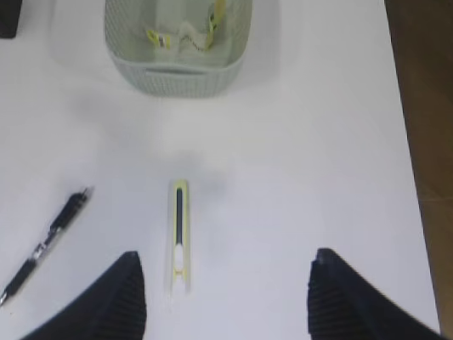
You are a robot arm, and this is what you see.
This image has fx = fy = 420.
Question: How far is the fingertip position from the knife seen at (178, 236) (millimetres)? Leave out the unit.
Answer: 331

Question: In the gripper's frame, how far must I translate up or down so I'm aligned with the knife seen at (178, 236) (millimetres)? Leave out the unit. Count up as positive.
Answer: -172

